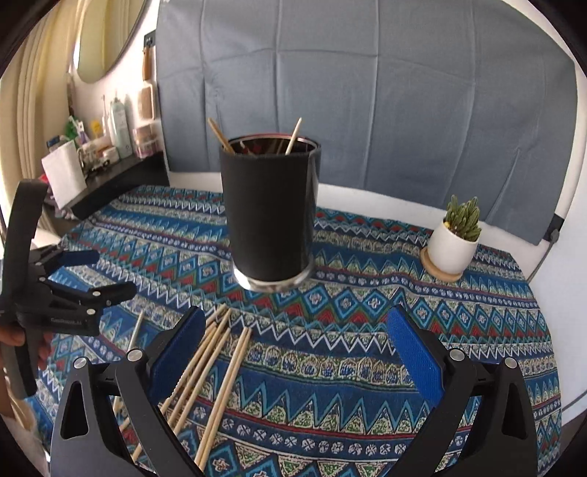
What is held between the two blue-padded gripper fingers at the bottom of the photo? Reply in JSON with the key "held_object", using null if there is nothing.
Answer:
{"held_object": null}
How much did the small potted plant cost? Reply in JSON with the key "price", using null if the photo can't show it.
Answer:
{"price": null}
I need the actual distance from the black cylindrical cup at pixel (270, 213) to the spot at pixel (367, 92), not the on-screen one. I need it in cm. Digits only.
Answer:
34.3
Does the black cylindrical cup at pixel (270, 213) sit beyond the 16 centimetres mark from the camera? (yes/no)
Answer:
Yes.
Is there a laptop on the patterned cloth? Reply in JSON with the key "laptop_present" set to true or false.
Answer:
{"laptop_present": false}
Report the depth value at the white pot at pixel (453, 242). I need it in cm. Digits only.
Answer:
25.4
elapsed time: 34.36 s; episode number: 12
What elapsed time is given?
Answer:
34.36 s
